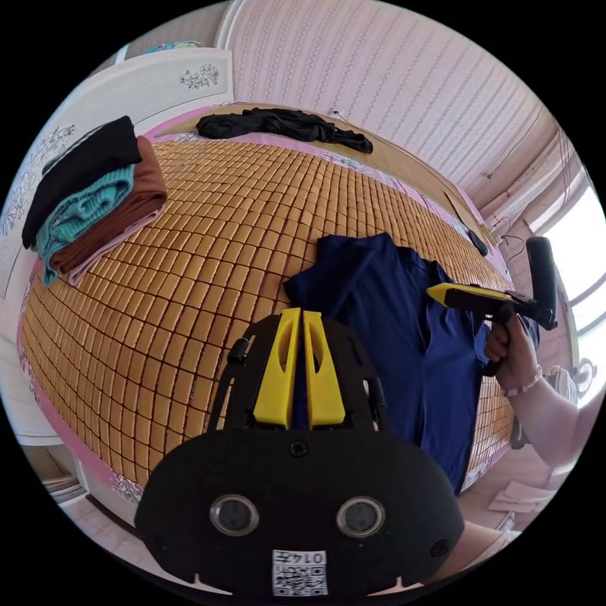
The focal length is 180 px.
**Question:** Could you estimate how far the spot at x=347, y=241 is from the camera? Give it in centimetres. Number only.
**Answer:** 35.8

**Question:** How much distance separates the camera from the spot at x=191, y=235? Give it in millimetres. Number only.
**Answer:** 288

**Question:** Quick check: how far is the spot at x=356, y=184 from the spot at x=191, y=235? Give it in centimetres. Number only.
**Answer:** 54.3

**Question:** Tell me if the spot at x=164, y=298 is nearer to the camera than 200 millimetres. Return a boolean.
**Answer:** false

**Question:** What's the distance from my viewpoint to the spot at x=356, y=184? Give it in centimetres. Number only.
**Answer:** 51.2

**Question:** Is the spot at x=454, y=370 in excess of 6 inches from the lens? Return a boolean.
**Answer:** true

